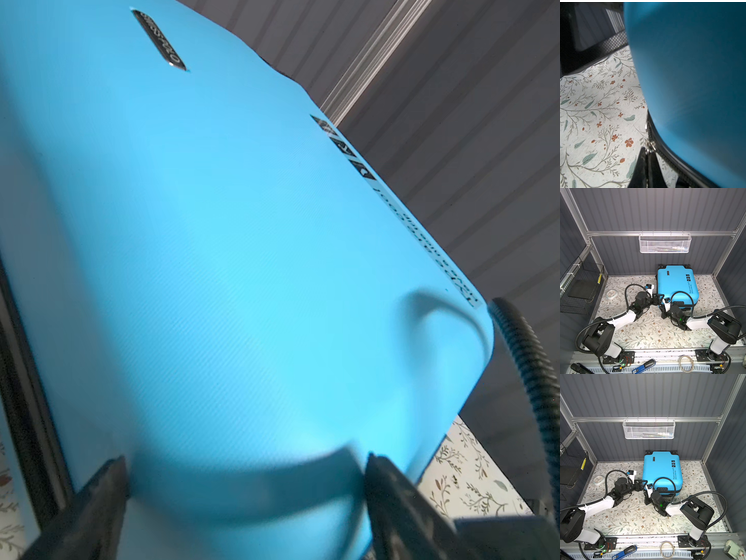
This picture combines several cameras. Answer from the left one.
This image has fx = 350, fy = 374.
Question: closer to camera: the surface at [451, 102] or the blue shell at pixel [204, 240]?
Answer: It's the blue shell at pixel [204, 240].

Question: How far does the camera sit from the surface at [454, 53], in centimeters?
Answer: I'd say 61 centimeters.

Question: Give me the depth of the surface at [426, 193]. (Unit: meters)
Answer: The depth is 0.66 meters.

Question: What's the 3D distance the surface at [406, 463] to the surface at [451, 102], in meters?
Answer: approx 0.65 meters

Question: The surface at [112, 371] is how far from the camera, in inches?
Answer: Looks like 4 inches.

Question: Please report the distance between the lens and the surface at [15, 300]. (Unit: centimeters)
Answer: Close to 13 centimeters.

